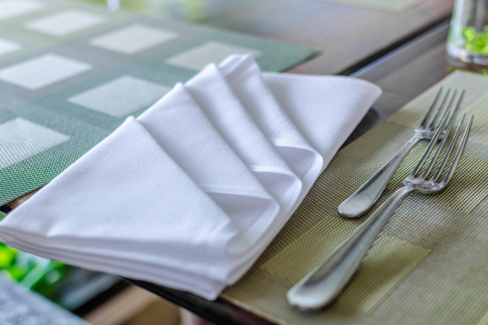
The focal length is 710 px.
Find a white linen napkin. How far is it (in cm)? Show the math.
Pixel: (211, 163)
Opposite edges: (160, 100), (264, 230)
Apparent size = sqrt((264 - 160)^2 + (230 - 100)^2) = 166 px
Physical size ≈ 11.7 cm
Depth = focal length * physical size / apparent size = 710 * 11.7 / 166 = 50.0 cm
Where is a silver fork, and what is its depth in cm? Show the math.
Pixel: (370, 230)
Opposite edges: (298, 306), (471, 116)
Apparent size = sqrt((471 - 298)^2 + (306 - 116)^2) = 257 px
Physical size ≈ 15.4 cm
Depth = focal length * physical size / apparent size = 710 * 15.4 / 257 = 42.5 cm
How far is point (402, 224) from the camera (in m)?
0.471
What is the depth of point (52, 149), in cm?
58.2
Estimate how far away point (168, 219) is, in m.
0.441
